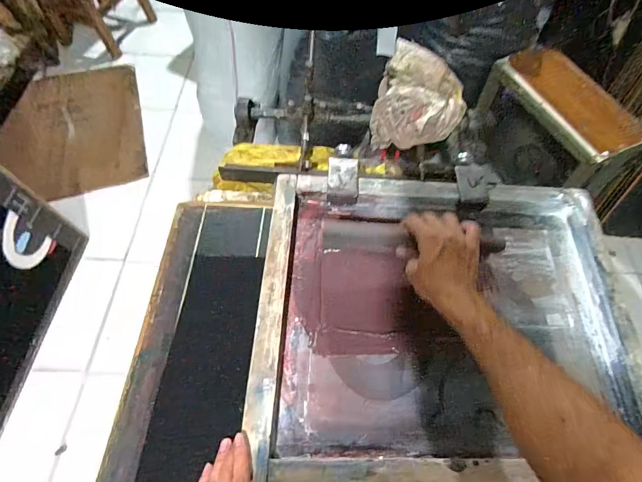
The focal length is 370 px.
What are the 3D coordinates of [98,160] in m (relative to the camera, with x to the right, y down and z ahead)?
(-0.992, -0.361, 1.806)

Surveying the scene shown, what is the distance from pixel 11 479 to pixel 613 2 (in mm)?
2424

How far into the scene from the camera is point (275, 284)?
56.8 centimetres

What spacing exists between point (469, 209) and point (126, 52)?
84.94 inches

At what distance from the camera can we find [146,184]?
168.8 cm

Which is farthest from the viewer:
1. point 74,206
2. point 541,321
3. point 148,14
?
point 148,14

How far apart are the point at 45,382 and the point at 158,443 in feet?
3.500

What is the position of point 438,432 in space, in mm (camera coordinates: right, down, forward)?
(159, 257, 486)

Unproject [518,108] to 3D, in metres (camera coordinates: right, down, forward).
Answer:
(0.716, -0.478, 1.281)

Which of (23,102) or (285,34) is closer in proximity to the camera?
(285,34)

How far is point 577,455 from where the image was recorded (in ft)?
0.883

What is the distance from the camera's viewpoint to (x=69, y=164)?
1.784m

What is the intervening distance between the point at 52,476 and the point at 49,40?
6.351ft

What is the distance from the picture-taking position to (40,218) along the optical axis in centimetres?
133.1

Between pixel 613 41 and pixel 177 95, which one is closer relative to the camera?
pixel 613 41

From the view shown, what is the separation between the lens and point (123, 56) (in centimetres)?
208.3

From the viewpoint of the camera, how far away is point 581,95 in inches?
41.27

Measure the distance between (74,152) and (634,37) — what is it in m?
2.275

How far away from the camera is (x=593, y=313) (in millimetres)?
561

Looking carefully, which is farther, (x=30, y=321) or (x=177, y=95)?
(x=177, y=95)

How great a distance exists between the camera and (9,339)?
128.0cm

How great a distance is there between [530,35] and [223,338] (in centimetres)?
134.9

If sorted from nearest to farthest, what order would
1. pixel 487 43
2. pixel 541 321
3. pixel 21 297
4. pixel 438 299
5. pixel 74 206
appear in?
pixel 438 299, pixel 541 321, pixel 487 43, pixel 21 297, pixel 74 206
